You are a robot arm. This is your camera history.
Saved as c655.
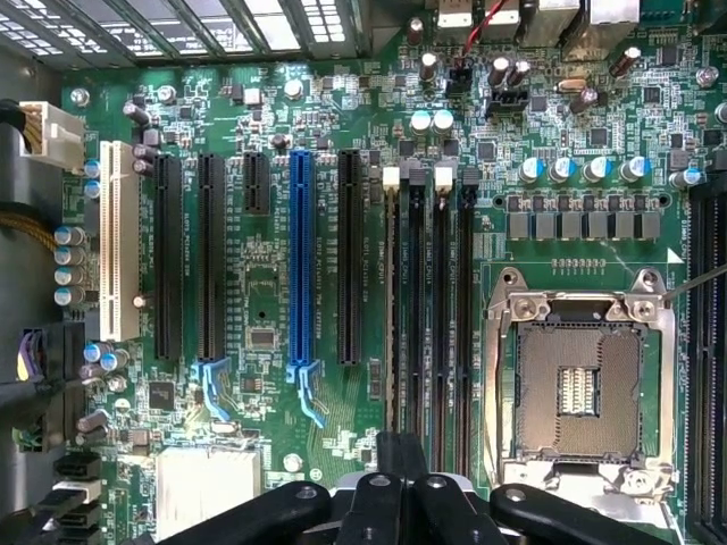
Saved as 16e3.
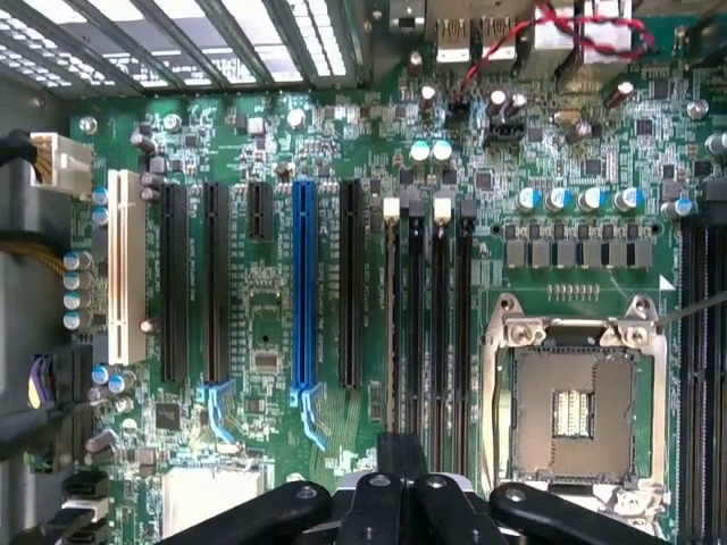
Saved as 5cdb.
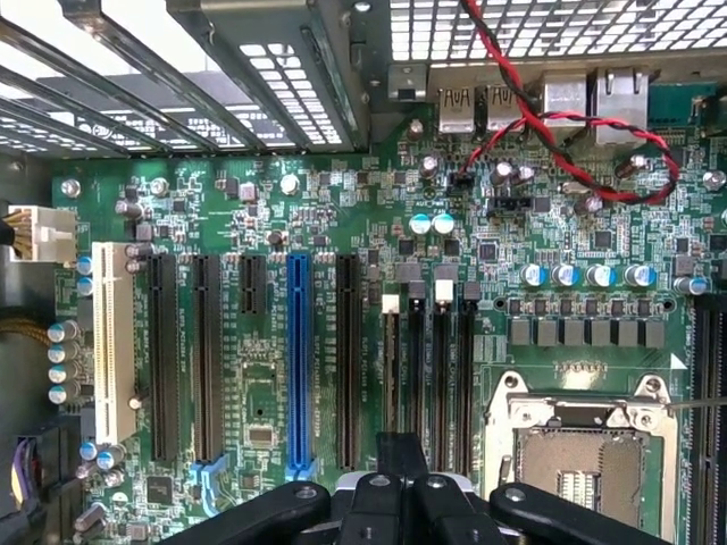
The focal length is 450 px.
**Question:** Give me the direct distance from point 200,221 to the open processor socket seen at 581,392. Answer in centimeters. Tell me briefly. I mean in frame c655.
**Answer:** Close to 17.7 cm.

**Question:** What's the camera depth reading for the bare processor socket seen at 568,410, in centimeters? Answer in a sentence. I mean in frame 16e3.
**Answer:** The bare processor socket seen at 568,410 sits about 19.2 cm away.

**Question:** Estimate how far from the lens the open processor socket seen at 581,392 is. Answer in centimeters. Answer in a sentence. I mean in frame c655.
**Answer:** The camera is 18.6 cm from the open processor socket seen at 581,392.

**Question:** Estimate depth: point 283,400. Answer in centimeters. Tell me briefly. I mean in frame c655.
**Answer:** Somewhere near 19.9 cm.

